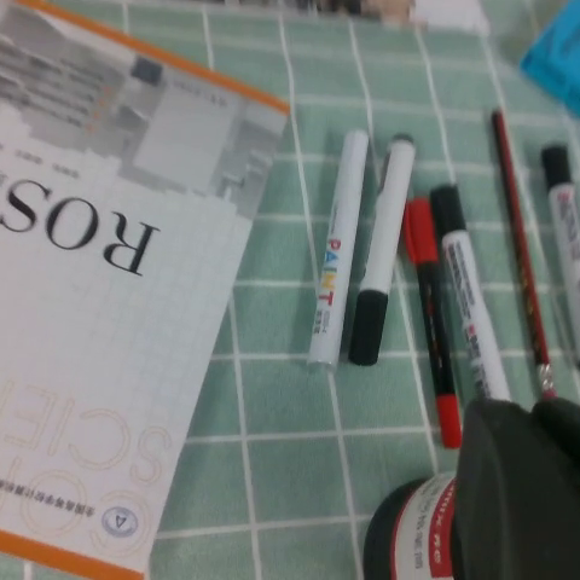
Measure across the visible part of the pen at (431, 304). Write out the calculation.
Actual size ≈ 13.2 cm
Opposite edges: (413, 201), (456, 447)
Size in pixels = √((456 − 413)² + (447 − 201)²) = 250 px
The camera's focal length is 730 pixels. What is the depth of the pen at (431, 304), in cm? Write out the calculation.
Depth = focal length × actual size ÷ size in pixels = 730 × 13.2 ÷ 250 = 38.5 cm
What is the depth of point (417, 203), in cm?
39.7
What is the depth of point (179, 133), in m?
0.38
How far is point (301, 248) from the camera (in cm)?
38.4
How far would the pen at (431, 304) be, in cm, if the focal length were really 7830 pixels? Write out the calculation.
Depth = focal length × actual size ÷ size in pixels = 7830 × 13.2 ÷ 250 = 413.4 cm
